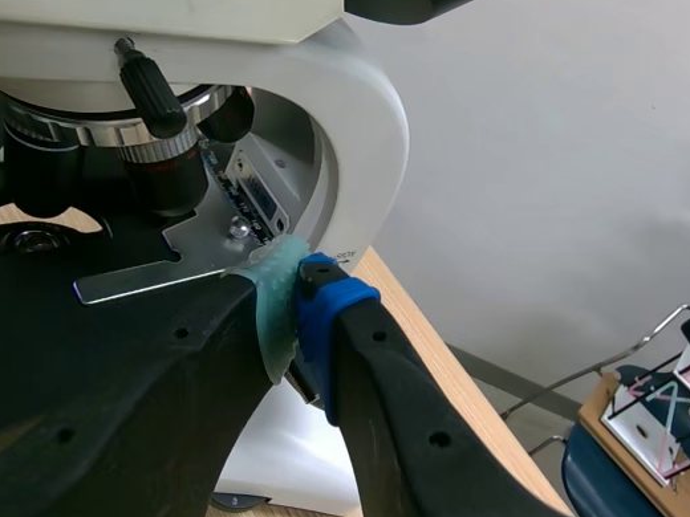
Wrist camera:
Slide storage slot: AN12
Prompt: How far away from the viewer does the nosepiece @ <86, 131> sit? Use metres.
Response: 0.123 meters, roughly.

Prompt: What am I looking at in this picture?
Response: A black gripper with teal and blue material on its fingertips is reaching toward the stage of a white microscope.

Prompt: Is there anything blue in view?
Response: Yes, there is.

Prompt: Depth estimate for the spot at pixel <451, 442>, please. Use metres.
Response: Looks like 0.066 meters.

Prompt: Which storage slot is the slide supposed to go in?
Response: Slot AN12

Prompt: i need the depth for the spot at pixel <571, 341>
Use metres.
Response: Approximately 1.365 meters.

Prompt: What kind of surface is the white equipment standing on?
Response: It stands on a table with a light wood-coloured top.

